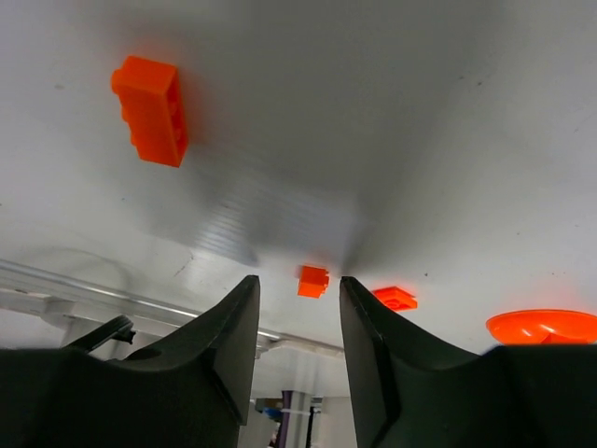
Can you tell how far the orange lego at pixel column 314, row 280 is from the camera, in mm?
The range from the camera to the orange lego at pixel column 314, row 280 is 148 millimeters.
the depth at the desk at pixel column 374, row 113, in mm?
From where the picture was taken, the desk at pixel column 374, row 113 is about 74 millimeters away.
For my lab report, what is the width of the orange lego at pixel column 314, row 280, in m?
A gripper closing on the orange lego at pixel column 314, row 280 needs an opening of about 0.012 meters.
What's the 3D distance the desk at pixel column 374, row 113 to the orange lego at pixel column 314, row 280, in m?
Measured in 3D, the distance from the desk at pixel column 374, row 113 to the orange lego at pixel column 314, row 280 is 0.087 meters.
